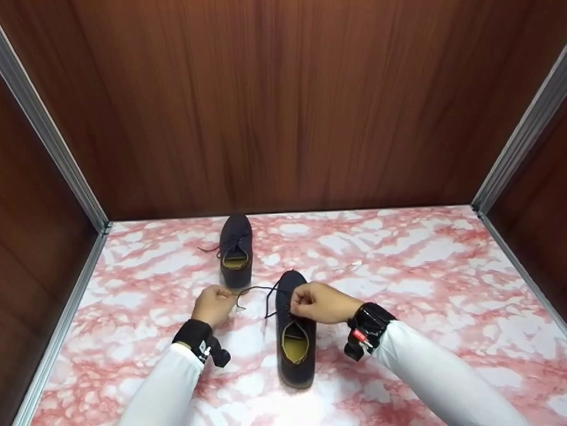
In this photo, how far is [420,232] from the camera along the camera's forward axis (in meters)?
0.93

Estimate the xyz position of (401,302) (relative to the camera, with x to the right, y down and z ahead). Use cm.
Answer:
(27.5, 21.1, 77.1)

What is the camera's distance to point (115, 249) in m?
0.86

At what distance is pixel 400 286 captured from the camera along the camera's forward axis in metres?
0.80

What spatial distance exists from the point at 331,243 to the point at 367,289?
16.1cm

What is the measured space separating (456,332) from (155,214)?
860 millimetres

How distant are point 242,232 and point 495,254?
2.168 ft

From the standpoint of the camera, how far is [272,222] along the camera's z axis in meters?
0.95

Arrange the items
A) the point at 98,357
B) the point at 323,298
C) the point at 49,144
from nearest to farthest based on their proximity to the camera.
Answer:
the point at 323,298, the point at 98,357, the point at 49,144

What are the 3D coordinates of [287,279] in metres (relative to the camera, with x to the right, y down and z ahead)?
(0.009, 0.161, 0.757)

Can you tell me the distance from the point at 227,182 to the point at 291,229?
0.23 meters

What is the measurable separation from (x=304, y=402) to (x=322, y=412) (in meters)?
0.04

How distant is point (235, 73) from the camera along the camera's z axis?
700 millimetres

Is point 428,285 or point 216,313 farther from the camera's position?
point 428,285

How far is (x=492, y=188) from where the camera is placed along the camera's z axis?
97.8 centimetres

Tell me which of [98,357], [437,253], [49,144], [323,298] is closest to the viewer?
[323,298]

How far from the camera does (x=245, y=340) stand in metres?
0.69

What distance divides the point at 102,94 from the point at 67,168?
0.25 metres

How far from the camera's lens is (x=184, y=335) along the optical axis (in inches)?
21.78

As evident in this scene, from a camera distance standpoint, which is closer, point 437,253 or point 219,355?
point 219,355

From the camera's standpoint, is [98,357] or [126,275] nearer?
[98,357]

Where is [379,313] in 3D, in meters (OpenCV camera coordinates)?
(0.158, 0.168, 0.541)

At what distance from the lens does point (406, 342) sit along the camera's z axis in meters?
0.49
